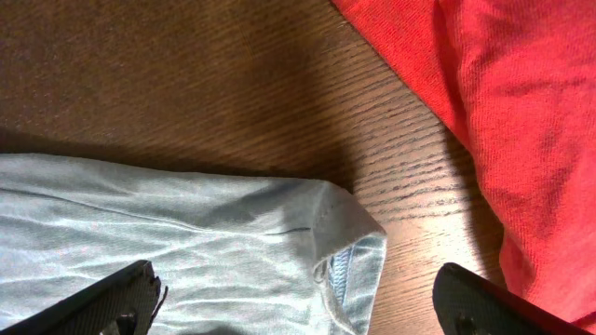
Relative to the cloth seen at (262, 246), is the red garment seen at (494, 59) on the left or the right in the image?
Right.
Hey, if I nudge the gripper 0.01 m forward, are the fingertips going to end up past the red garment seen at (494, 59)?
No.
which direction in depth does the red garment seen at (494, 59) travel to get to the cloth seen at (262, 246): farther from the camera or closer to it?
Farther.
